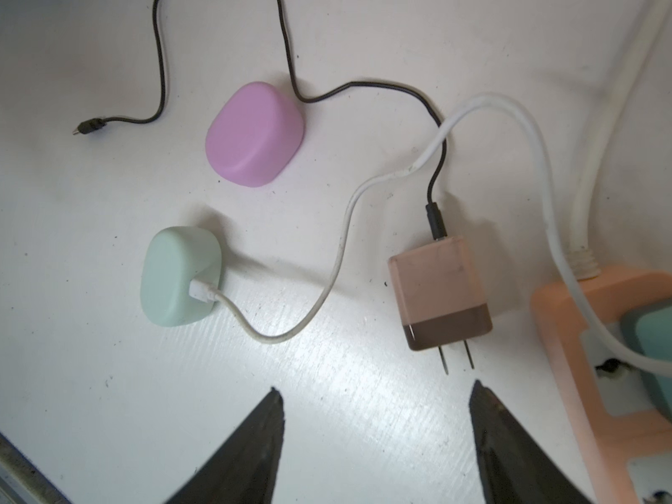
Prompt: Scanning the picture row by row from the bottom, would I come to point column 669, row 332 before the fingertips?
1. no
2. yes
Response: 1

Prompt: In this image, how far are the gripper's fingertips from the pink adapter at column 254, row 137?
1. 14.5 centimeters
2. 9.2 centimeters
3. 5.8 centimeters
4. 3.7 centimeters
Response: 1

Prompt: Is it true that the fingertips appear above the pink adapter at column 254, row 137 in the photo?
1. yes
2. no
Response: 2

